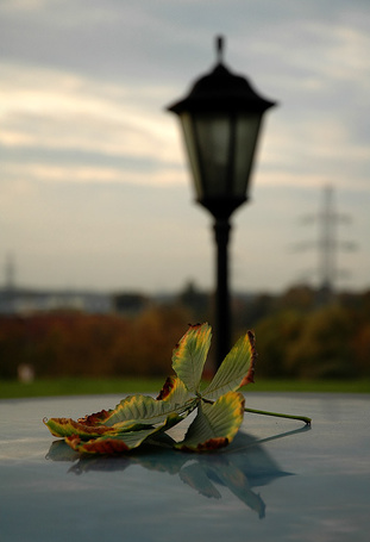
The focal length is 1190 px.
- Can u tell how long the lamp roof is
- Around 0.22 metres.
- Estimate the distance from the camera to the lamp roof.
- Around 2.51 metres.
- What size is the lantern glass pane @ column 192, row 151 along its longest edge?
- Around 0.18 metres.
